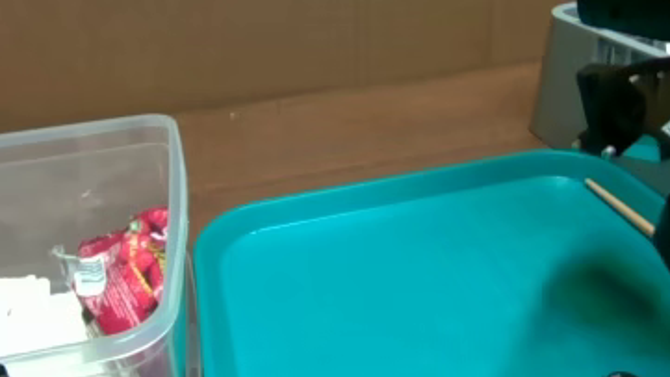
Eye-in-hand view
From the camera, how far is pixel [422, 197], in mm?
435 millimeters
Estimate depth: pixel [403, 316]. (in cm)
33.7 centimeters
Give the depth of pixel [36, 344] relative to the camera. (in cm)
26.9 centimeters
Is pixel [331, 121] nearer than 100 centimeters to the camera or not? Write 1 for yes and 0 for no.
1
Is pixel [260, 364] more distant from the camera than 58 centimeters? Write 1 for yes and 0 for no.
0
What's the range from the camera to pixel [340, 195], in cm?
42.3 centimeters
